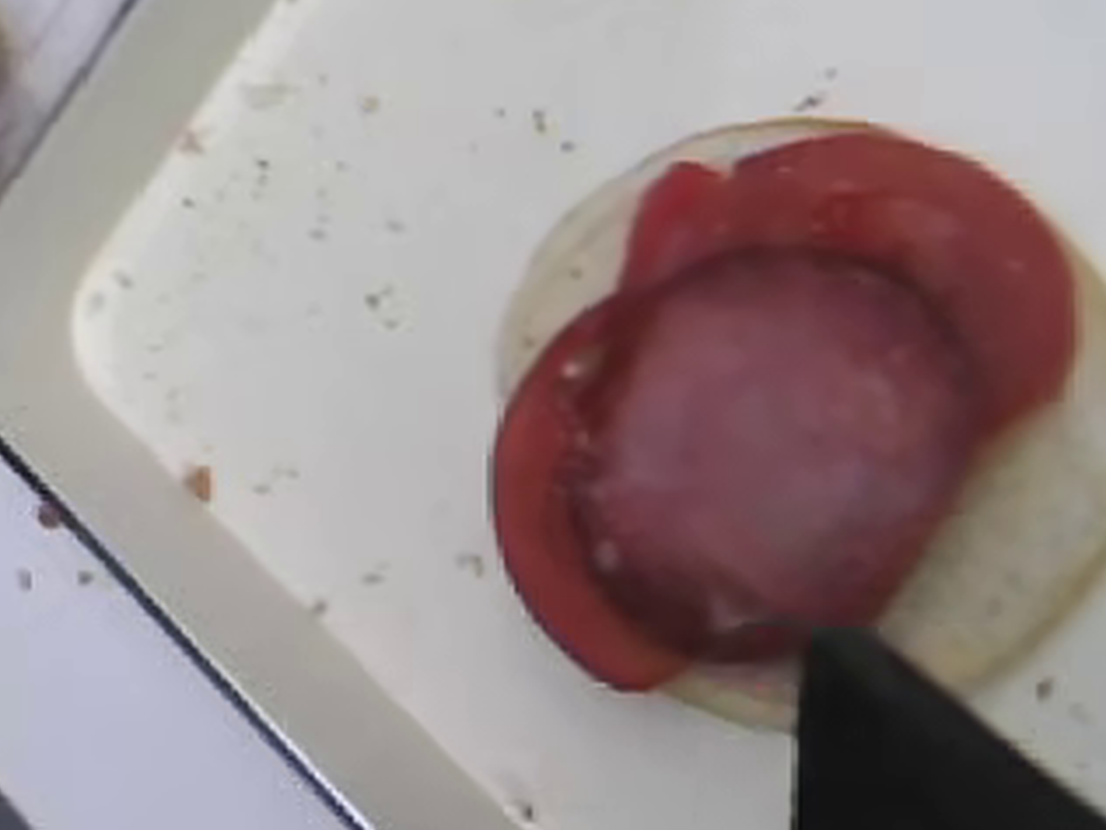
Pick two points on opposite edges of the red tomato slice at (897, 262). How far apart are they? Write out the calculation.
Actual size ~ 5.9 cm
Endpoints: (667, 175), (1076, 330)
Size in pixels = sqrt((1076 - 667)**2 + (330 - 175)**2) = 437 px
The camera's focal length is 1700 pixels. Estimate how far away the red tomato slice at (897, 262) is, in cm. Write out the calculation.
Depth = focal length * actual size / size in pixels = 1700 * 5.9 / 437 = 23.0 cm
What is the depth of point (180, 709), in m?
0.306
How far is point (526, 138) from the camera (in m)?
0.285
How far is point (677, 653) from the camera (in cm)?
23.5
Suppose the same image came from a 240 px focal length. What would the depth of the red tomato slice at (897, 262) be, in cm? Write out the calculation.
Depth = focal length * actual size / size in pixels = 240 * 5.9 / 437 = 3.2 cm
